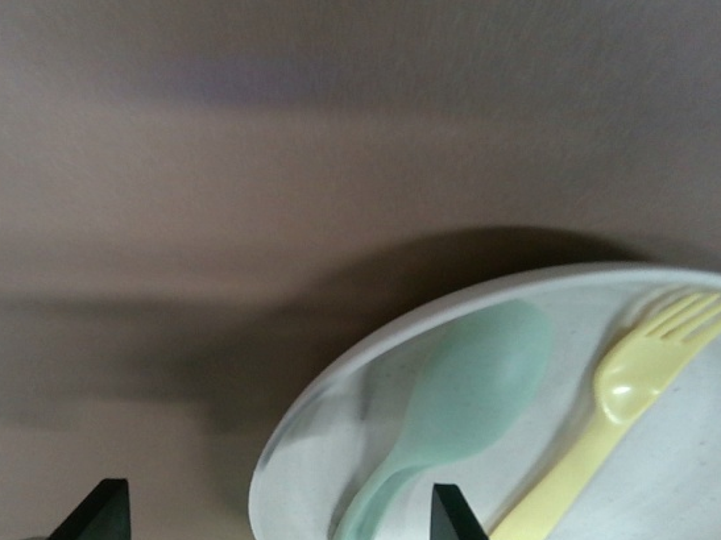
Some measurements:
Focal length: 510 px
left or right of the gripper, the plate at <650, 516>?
right
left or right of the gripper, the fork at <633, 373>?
right
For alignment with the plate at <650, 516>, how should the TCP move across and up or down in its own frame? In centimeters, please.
right: 15.9; down: 3.0
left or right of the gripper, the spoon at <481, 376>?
right
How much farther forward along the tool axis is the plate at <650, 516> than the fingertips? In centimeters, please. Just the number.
5.7
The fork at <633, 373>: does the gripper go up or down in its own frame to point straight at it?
up
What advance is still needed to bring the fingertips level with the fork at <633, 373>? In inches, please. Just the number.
0.3
